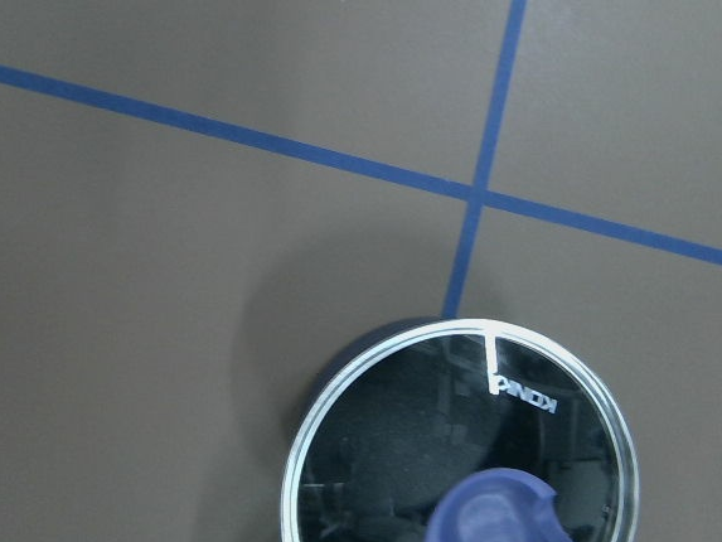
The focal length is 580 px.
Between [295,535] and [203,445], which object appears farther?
[203,445]

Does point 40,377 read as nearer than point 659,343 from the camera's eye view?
Yes

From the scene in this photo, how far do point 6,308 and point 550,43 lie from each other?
369 mm

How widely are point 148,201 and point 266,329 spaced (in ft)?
0.342

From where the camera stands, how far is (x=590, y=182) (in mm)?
379

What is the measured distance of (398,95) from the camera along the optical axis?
36.4cm

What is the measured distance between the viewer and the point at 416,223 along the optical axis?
367 millimetres

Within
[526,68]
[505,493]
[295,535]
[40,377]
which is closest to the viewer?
[505,493]

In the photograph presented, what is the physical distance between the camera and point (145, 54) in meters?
0.345

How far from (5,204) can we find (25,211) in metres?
0.012

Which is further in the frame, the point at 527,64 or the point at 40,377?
the point at 527,64

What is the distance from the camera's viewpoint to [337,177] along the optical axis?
0.360 m

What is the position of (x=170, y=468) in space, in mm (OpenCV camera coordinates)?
(-114, 118, 351)

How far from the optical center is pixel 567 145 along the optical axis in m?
0.377

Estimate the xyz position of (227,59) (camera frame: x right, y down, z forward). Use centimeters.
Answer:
(-8.1, -12.7, 35.1)

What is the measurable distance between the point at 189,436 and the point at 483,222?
0.224m

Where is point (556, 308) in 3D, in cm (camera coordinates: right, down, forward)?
(12.6, 2.4, 37.9)

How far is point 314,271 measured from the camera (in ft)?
1.181

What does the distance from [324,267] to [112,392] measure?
145 millimetres

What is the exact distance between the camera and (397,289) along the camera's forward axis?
0.366 meters

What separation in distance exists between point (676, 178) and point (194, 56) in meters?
0.317

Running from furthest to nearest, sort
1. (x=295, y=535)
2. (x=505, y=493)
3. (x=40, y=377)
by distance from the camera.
(x=40, y=377) > (x=295, y=535) > (x=505, y=493)

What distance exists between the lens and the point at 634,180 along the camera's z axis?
38.3 centimetres
